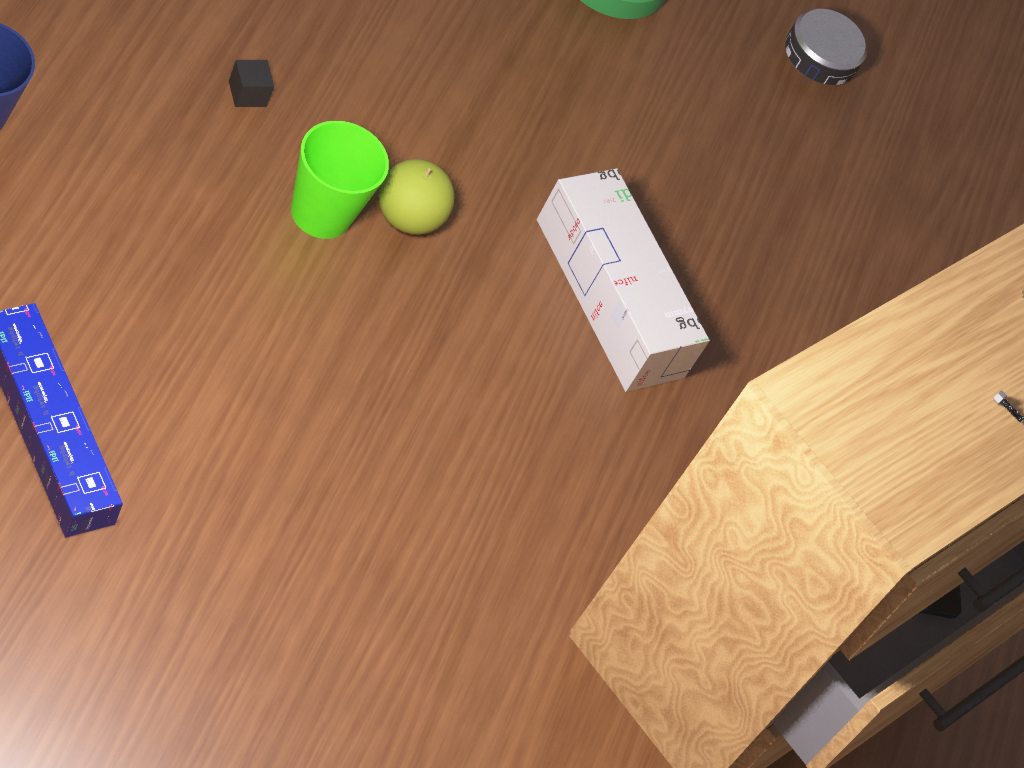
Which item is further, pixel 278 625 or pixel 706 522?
pixel 278 625

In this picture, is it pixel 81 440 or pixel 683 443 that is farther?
pixel 683 443

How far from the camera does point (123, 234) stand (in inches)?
91.48

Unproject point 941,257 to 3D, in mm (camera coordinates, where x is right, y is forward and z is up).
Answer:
(449, 2636, 132)

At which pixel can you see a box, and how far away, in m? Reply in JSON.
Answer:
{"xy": [622, 279], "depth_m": 2.393}

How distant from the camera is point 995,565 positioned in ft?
7.364

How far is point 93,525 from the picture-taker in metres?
2.138

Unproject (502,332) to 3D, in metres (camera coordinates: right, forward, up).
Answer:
(-0.009, 2.400, 0.049)

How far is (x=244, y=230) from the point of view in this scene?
2.370 meters

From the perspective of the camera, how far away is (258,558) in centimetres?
218.3

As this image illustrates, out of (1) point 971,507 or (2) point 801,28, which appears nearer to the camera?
(1) point 971,507

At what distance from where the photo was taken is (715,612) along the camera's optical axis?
81.09 inches

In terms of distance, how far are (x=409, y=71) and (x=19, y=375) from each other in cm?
58.5

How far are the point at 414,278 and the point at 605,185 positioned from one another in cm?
21.1

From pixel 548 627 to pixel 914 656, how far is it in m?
0.322

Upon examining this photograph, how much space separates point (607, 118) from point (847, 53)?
297 millimetres

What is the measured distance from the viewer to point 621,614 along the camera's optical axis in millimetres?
2163

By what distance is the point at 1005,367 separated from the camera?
78.95 inches

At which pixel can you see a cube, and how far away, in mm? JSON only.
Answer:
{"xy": [251, 83], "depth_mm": 2427}
